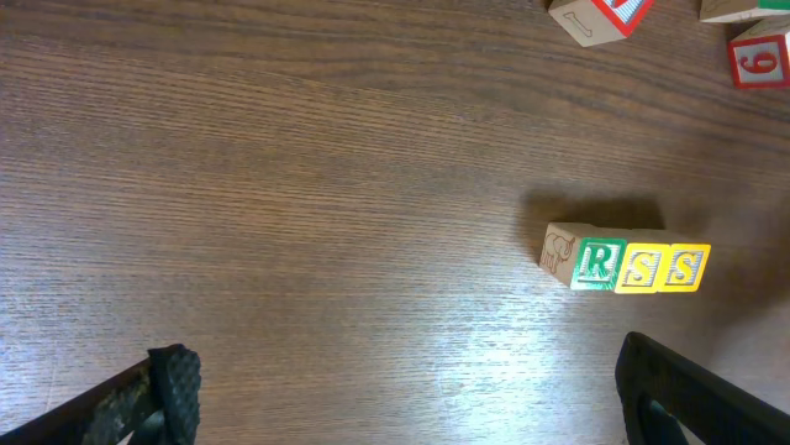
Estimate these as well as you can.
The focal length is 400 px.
Query: In the direction the gripper is pointing, how far off is the block seen at (758, 47) in centimeters?
Result: 18
Query: Say whether the arm needs to shift left or right to align with the block seen at (758, 47).
Result: right
